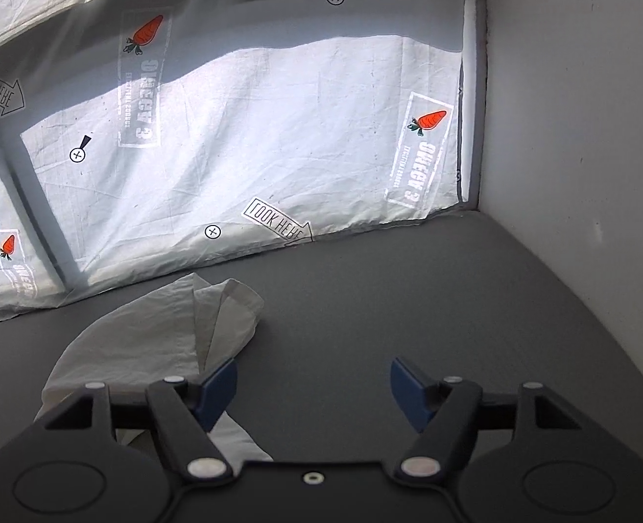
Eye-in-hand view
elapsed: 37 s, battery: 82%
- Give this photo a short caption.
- Gripper near a crumpled pale cloth
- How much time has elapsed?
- 37 seconds have elapsed.
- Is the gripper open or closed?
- The gripper is open, with its two blue-tipped fingers spread wide apart.
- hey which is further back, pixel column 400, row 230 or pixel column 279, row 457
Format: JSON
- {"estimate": "pixel column 400, row 230"}
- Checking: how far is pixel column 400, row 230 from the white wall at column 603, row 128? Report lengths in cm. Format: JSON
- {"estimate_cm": 41.4}
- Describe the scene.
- A black gripper with blue fingertips reaches over a plain dark grey surface, with a crumpled pale cloth on the left. Behind it hangs a sunlit white sheet printed with carrots, arrows and the words "OMEGA 3". A plain grey-white panel stands on the right.
